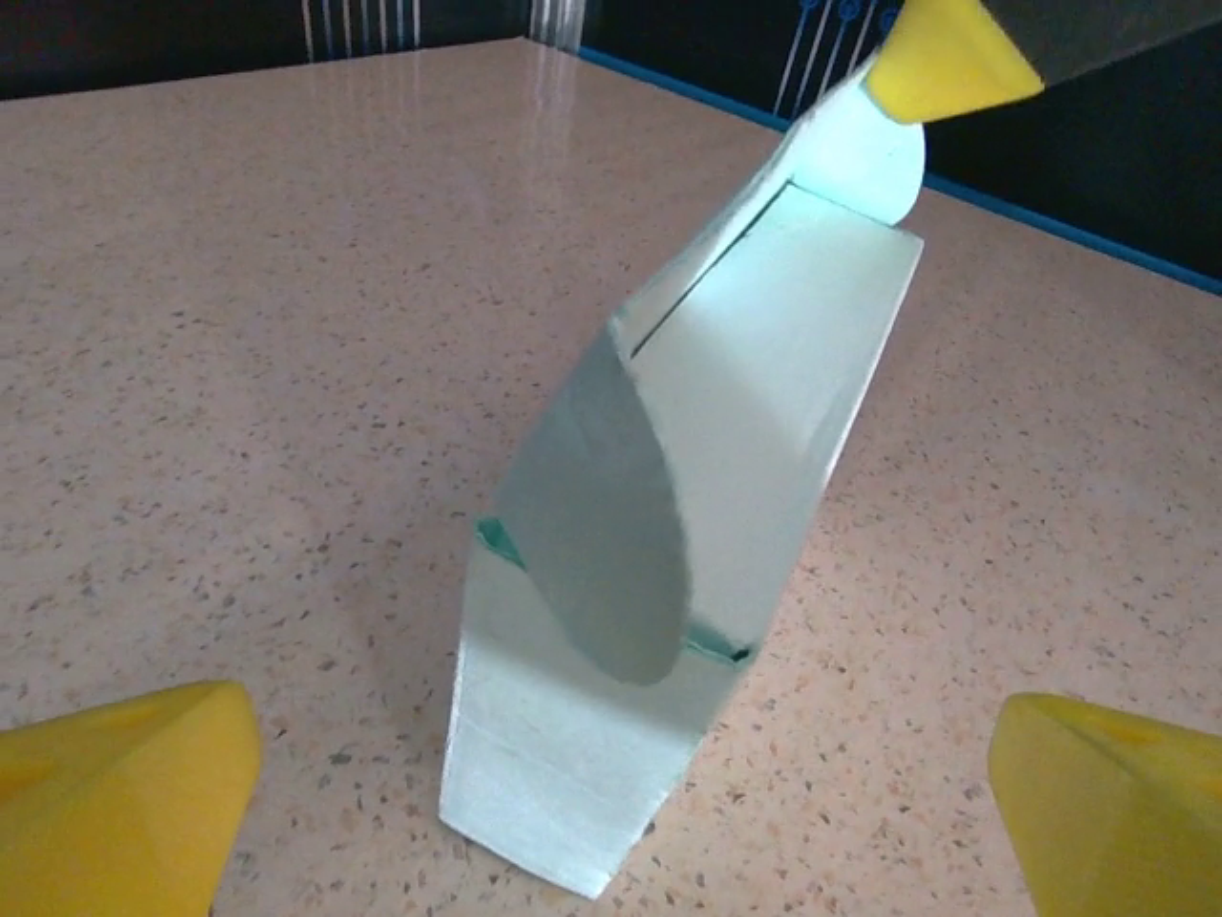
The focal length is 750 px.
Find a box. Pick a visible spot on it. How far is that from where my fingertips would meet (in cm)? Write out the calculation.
Where the fingertips would meet: pixel (621, 730), depth ≈ 9.3 cm
Box: pixel (764, 421), depth ≈ 12.5 cm
Forward = object depth - fingertip depth = 12.5 - 9.3 = 3.2 cm
Right of the fingertips ≈ 2.4 cm
Down from the fingertips ≈ -4.0 cm
Distance = √(forward² + right² + down²) = √(3.2² + 2.4² + (-4.0)²) = 5.7 cm
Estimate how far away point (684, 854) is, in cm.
17.1
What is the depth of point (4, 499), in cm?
21.5
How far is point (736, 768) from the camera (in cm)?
18.9
